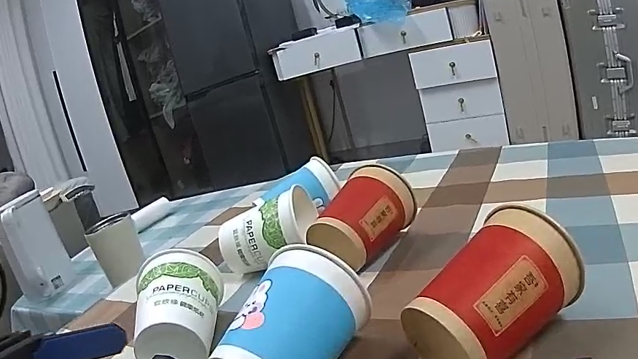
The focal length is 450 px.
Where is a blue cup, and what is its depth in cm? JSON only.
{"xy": [302, 315], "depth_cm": 24.0}
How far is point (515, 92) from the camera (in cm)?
173.8
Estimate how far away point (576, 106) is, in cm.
167.3
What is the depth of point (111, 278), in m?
0.67
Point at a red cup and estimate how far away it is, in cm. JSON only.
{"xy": [520, 269], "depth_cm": 21.9}
